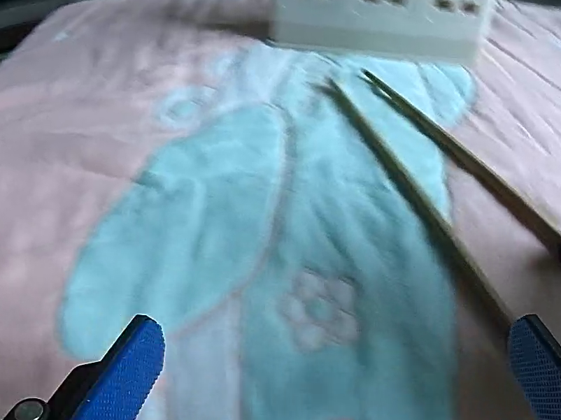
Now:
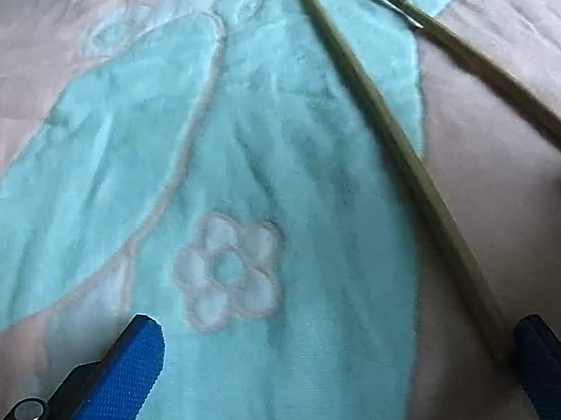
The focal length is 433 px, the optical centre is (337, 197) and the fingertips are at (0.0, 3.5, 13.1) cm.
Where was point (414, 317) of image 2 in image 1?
[456, 343]
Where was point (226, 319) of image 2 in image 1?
[322, 344]
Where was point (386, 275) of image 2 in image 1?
[433, 314]
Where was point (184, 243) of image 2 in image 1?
[283, 290]
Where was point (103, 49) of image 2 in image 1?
[178, 123]
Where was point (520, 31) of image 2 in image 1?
[518, 137]
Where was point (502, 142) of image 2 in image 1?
[506, 228]
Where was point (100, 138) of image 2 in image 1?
[196, 202]
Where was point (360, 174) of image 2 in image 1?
[410, 245]
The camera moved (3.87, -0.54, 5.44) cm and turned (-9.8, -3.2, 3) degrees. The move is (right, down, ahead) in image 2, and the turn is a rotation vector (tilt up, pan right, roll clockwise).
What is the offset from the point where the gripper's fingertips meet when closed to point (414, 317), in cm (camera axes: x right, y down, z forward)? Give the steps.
Same point in image 1: (456, 343)
Lens distortion: too large to triangulate
Estimated depth ≈ 11.8 cm
Right of the camera ≈ 2.2 cm
Down from the camera ≈ 3.4 cm
From the fingertips = (right, down, depth) - fingertips = (2.2, 3.4, 11.8) - (0.0, 3.5, 13.1) = (2.2, -0.1, -1.3) cm
If I closed now, would that point be between the fingertips? maybe
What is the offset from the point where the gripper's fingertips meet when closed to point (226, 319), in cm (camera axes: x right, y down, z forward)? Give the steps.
Same point in image 1: (322, 344)
Lens distortion: small
With the camera's turn undone = (322, 344) rotated by (9.8, 3.2, -3) degrees = (352, 265)
Parallax in x = 352 - 226 = 126 px
Pixels from centre = 352 - 337 = 15 px
Depth = (focal length × move right - pixels from centre × move ahead) / parallax = (433 × 3.87 - 15 × 5.44) / 126 = (1675.71 - 81.6) / 126 = 1594.11 / 126 = 12.7 cm
Right of the camera ≈ -3.5 cm
Down from the camera ≈ 3.8 cm
From the fingertips = (right, down, depth) - fingertips = (-3.5, 3.8, 12.7) - (0.0, 3.5, 13.1) = (-3.5, 0.3, -0.4) cm
If I closed now, would that point be between the fingertips? maybe
